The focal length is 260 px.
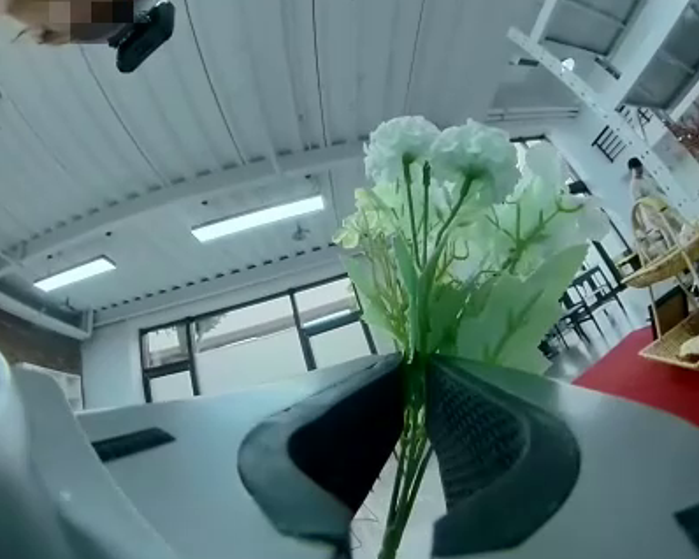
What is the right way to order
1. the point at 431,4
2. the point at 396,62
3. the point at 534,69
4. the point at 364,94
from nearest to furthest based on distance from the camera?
1. the point at 431,4
2. the point at 396,62
3. the point at 364,94
4. the point at 534,69

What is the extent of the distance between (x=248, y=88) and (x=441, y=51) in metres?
1.468

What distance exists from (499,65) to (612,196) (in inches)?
186.57

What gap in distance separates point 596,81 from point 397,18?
602.8 cm

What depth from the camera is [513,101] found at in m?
4.109

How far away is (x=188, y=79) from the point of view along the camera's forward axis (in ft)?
4.598

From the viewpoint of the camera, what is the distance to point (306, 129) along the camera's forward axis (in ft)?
6.546

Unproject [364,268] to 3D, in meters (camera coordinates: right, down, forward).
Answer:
(0.007, -0.005, 0.131)

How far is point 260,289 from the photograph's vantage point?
13.314 ft

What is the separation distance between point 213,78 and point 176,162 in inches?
32.05

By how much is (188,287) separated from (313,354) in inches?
81.16

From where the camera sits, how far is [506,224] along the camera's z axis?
10.7cm

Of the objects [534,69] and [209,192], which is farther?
[534,69]

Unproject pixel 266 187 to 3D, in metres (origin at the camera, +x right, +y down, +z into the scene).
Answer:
(-0.839, -0.864, 2.532)

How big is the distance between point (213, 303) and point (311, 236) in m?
1.853

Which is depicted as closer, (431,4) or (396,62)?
(431,4)

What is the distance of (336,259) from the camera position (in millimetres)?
3919

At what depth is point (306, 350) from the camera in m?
3.882

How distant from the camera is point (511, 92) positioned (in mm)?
3908

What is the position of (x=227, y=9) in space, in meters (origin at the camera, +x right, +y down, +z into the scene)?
(-0.818, -1.450, 1.054)

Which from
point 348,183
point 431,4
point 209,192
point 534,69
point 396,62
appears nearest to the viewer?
point 431,4

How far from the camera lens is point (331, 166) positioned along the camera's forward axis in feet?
7.237
